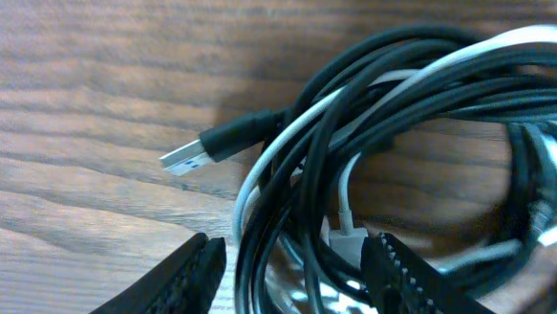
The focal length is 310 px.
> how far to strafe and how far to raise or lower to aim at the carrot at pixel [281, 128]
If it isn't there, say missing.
missing
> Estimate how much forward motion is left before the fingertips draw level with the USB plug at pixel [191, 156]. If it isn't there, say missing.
about 1.2 inches
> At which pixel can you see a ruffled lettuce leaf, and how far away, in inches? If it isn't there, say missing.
missing
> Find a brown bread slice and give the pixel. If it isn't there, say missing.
missing
